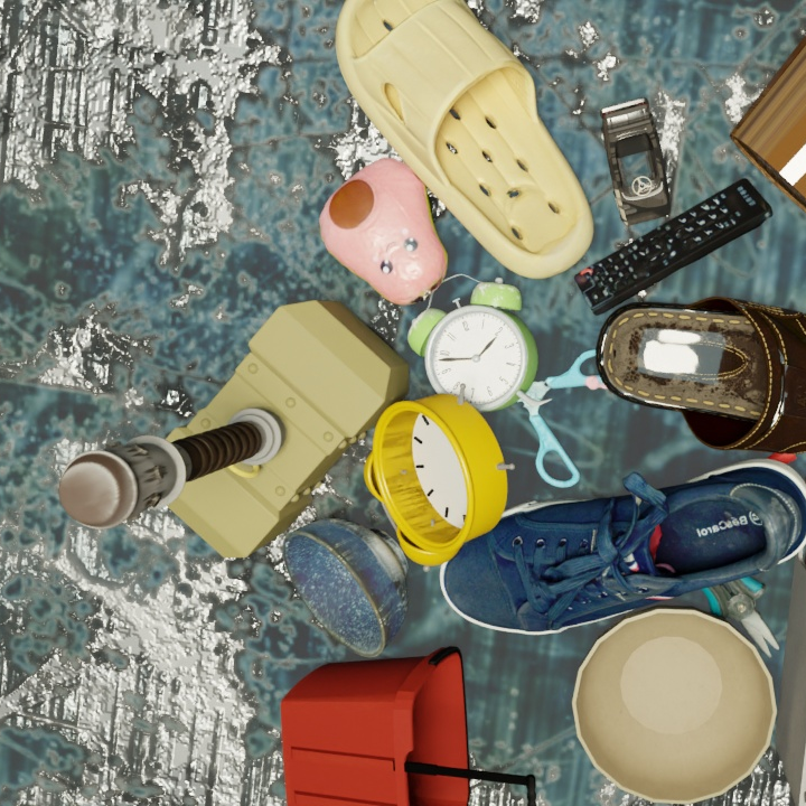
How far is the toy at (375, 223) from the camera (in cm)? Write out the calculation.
Edges: (343, 183), (436, 286)
Actual size ≈ 10.5 cm
Size in pixels = √((436 - 343)² + (286 - 183)²) = 139 px
Focal length ≈ 1030 px
Distance from the camera = focal length × actual size / size in pixels = 1030 × 10.5 / 139 = 77.8 cm
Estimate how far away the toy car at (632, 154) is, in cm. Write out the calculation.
Edges: (623, 103), (649, 220)
Actual size ≈ 8.8 cm
Size in pixels = √((649 - 623)² + (220 - 103)²) = 120 px
Distance from the camera = focal length × actual size / size in pixels = 1030 × 8.8 / 120 = 75.5 cm
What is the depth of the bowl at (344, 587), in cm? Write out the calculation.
Edges: (355, 523), (356, 653)
Actual size ≈ 10.0 cm
Size in pixels = √((356 - 355)² + (653 - 523)²) = 130 px
Distance from the camera = focal length × actual size / size in pixels = 1030 × 10.0 / 130 = 79.2 cm
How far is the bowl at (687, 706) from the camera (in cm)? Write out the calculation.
Edges: (571, 705), (776, 705)
Actual size ≈ 15.8 cm
Size in pixels = 776 - 571 = 205 px
Distance from the camera = focal length × actual size / size in pixels = 1030 × 15.8 / 205 = 79.4 cm
